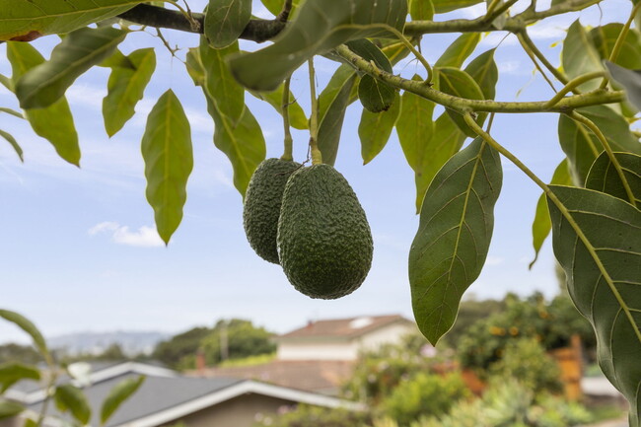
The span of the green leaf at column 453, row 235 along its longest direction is 16 centimeters.
